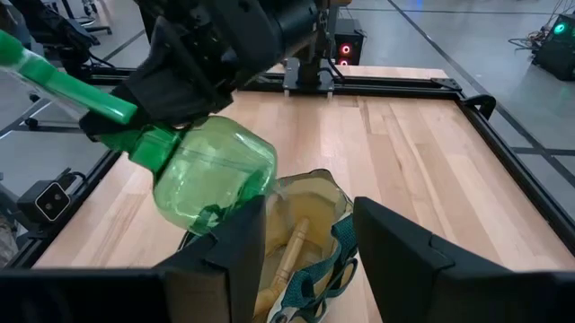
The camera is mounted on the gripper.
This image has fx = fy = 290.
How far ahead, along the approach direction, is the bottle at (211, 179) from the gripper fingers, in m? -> 0.059
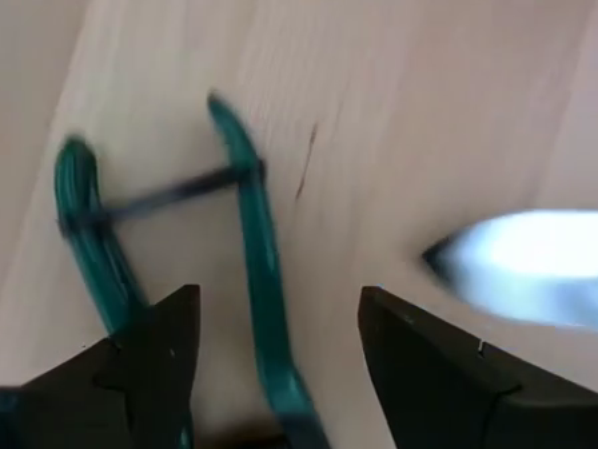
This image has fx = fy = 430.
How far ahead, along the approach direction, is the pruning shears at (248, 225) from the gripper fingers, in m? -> 0.017
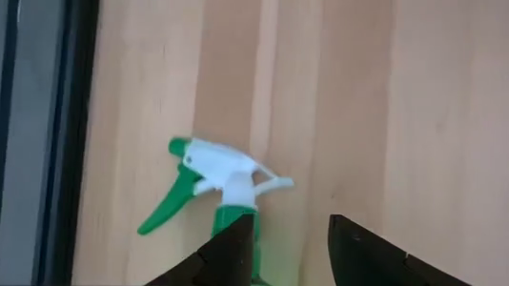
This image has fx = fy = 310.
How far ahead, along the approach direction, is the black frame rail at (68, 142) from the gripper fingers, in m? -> 0.151
